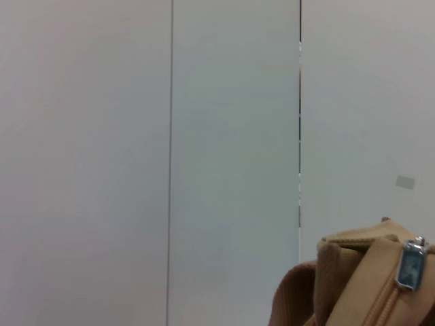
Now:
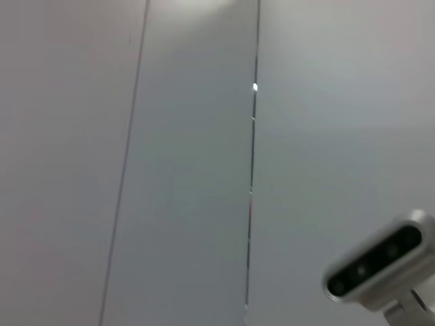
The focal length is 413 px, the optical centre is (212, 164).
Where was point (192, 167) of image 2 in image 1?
[239, 26]
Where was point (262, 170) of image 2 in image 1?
[312, 27]
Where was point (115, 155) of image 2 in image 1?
[164, 14]
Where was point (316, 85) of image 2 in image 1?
out of view
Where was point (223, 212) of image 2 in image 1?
[274, 73]
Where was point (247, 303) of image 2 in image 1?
[302, 159]
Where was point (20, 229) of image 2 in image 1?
[93, 85]
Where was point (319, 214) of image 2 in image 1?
[374, 64]
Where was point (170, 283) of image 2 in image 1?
[228, 137]
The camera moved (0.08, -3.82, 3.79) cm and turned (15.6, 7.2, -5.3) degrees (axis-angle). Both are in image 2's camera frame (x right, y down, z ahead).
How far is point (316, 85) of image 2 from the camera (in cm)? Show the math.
Same point in image 1: out of view, so can't triangulate
Estimated depth ≈ 88.9 cm
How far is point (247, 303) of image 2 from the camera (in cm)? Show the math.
Same point in image 1: (302, 159)
Lens distortion: small
With the camera's turn undone = (302, 159) rotated by (-15.6, -7.2, 5.3) degrees = (246, 279)
Parallax in y = 279 − 303 = -24 px
Pixels from centre = 279 − 164 = 115 px
Depth = (focal length × move down − pixels from centre × move ahead) ÷ parallax = (413 × (-3.82) − 115 × 3.79) ÷ (-24) = (-1577.66 − 435.85) ÷ (-24) = -2013.51 ÷ (-24) = 83.9 cm
